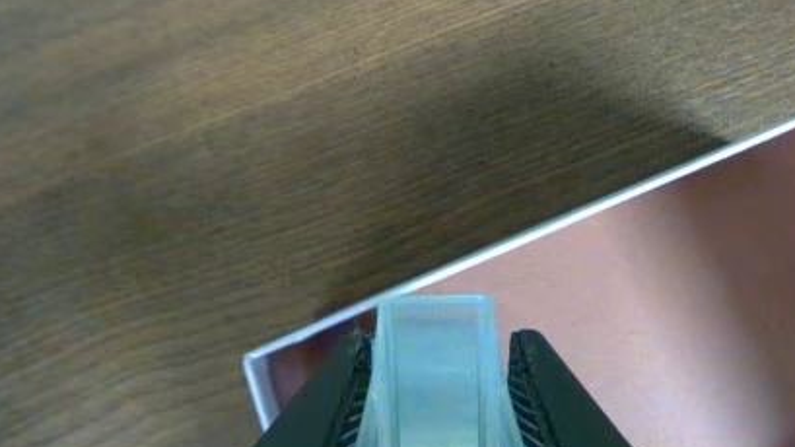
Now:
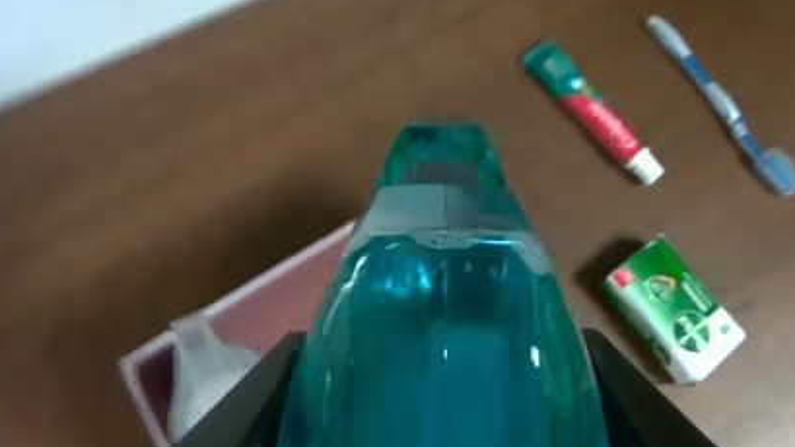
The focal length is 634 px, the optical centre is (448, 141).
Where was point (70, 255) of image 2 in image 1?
[180, 95]
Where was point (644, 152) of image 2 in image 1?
out of view
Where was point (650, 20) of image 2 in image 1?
out of view
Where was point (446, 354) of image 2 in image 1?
moved
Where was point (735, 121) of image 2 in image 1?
out of view
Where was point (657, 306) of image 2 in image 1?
out of view
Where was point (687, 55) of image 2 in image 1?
out of view
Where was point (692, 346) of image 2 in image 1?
out of view
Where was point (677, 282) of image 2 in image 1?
out of view
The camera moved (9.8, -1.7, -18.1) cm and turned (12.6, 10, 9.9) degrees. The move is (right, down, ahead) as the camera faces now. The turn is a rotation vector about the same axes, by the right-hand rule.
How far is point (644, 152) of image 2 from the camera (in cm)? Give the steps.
Same point in image 1: out of view, so can't triangulate
Estimated depth ≈ 48.6 cm
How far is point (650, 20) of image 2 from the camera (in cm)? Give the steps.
Same point in image 1: out of view, so can't triangulate
Estimated depth ≈ 56.5 cm
